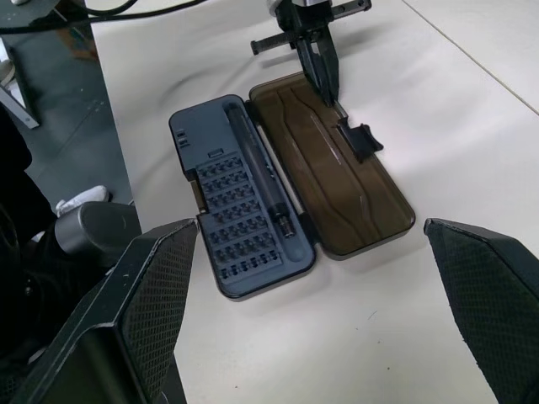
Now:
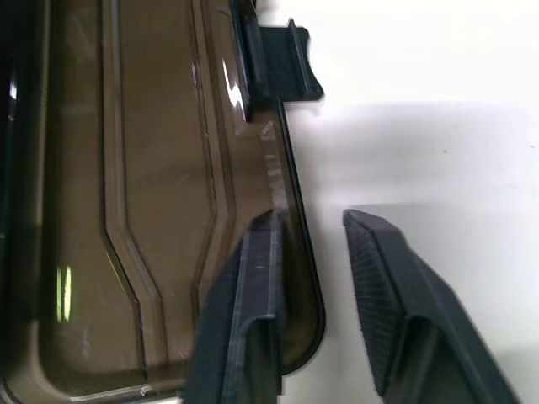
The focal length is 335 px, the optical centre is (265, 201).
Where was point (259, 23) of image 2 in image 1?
[345, 126]
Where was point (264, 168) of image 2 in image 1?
[370, 174]
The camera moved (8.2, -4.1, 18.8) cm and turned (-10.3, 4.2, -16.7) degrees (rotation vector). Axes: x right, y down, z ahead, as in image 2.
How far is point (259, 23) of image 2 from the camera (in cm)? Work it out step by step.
In image 1: (345, 126)
Lens distortion: small
With the camera's turn undone = (345, 126) rotated by (10.3, -4.2, 16.7) degrees = (351, 86)
Disparity in x = 351 - 259 = 92 px
Pixels from centre = 351 - 265 = 86 px
Depth = (focal length * move right - pixels from centre * move ahead) / disparity = (335 * 8.2 - 86 * 18.8) / 92 = (2747 - 1616.8) / 92 = 1130.2 / 92 = 12.3 cm
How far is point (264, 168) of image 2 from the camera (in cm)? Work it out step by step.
In image 1: (370, 174)
Lens distortion: small
With the camera's turn undone = (370, 174) rotated by (10.3, -4.2, 16.7) degrees = (358, 142)
Disparity in x = 358 - 264 = 94 px
Pixels from centre = 358 - 265 = 93 px
Depth = (focal length * move right - pixels from centre * move ahead) / disparity = (335 * 8.2 - 93 * 18.8) / 94 = (2747 - 1748.4) / 94 = 998.6 / 94 = 10.6 cm
